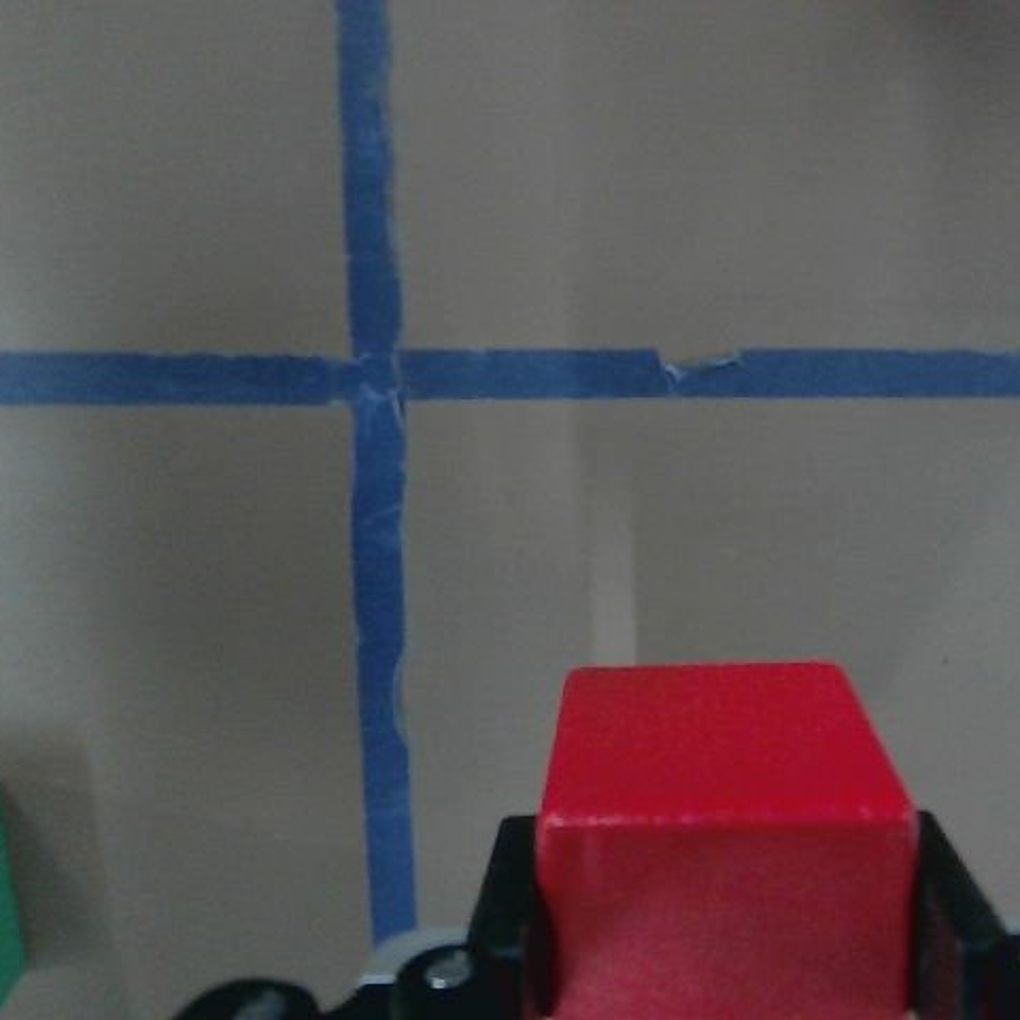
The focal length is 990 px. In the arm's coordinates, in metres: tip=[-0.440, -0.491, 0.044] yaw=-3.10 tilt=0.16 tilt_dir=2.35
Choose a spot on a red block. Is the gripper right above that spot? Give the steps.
Red block: at (727, 838)
Going straight down, the gripper lands at: (713, 867)
Offset right in the picture ~ -0.001 m
Offset up in the picture ~ 0.017 m
Picture right, in the arm's axes = (cos(yaw), sin(yaw)) = (cos(-3.10), sin(-3.10)) = (-0.999, -0.042)
Picture up, in the arm's axes = (-sin(yaw), cos(yaw)) = (0.042, -0.999)
Move = offset right * picture right + offset up * picture up = -0.001 * (-0.999, -0.042) + 0.017 * (0.042, -0.999) = (0.002, -0.017) m
Target = tip + move = (-0.440, -0.491) + (0.002, -0.017) = (-0.438, -0.508) m
Distance to move = sqrt(0.002**2 + (-0.017)**2) = 0.017 m
Lined up (within 0.02 m)? 0.017 < 0.02, so yes
